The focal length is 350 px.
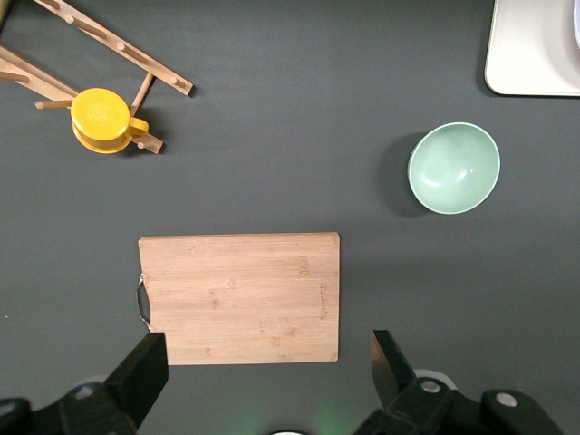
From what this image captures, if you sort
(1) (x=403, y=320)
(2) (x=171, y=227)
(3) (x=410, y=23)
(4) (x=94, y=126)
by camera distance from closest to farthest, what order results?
(4) (x=94, y=126)
(3) (x=410, y=23)
(2) (x=171, y=227)
(1) (x=403, y=320)

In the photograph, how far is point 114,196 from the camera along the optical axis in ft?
1.866

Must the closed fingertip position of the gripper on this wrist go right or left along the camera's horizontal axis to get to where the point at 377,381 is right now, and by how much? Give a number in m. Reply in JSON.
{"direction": "right", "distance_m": 0.045}

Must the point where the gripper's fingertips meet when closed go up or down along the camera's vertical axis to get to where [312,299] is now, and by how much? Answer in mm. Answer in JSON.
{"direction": "down", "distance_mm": 72}

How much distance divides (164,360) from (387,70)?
0.516 meters

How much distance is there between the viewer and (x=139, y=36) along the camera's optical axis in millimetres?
513

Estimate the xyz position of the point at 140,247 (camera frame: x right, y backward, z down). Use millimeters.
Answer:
(-251, -578, 44)

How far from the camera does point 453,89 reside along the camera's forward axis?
53.6cm

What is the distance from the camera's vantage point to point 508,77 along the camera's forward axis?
0.529m

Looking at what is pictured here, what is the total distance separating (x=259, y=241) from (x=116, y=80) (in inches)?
12.95

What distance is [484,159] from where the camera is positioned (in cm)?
52.3

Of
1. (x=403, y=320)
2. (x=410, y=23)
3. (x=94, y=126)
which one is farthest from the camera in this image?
(x=403, y=320)

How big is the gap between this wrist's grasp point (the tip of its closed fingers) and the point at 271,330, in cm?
47.1

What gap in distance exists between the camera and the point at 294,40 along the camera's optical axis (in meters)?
0.517

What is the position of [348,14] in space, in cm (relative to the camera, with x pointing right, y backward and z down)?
(8.1, -51.0, -30.2)

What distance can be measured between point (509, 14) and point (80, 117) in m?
0.610

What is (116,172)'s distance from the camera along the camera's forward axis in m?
0.560

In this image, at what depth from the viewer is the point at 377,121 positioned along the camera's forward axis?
0.546 m

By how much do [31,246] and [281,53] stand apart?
51.8 cm

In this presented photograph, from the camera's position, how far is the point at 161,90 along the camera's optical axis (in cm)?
53.2

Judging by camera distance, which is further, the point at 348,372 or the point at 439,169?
the point at 348,372

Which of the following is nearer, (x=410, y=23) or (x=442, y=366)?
(x=410, y=23)

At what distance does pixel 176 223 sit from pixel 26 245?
258mm

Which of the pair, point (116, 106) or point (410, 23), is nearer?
point (116, 106)

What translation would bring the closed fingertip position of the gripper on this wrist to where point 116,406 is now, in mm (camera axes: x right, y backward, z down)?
(-39, 67, -10)

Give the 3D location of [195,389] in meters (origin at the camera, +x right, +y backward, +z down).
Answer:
(-0.183, -0.657, 0.316)

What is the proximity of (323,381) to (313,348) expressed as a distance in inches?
3.28
